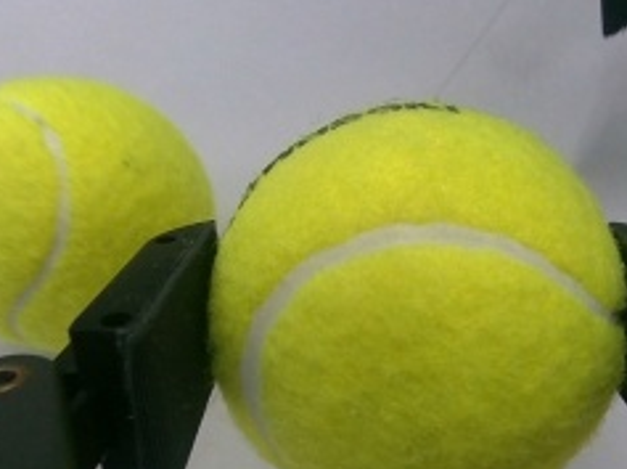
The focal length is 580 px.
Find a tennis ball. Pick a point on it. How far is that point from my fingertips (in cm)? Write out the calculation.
Where the fingertips would meet: pixel (397, 287), depth ≈ 10.8 cm
Tennis ball: pixel (416, 298), depth ≈ 7.3 cm
Forward = object depth − fingertip depth = 7.3 − 10.8 = -3.5 cm
Right of the fingertips ≈ 0.1 cm
Down from the fingertips ≈ 0.3 cm
Straight-line distance = √(forward² + right² + down²) = √((-3.5)² + 0.1² + 0.3²) = 3.5 cm
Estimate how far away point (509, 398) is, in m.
0.08
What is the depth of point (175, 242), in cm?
9.8
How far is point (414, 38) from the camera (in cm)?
25.3
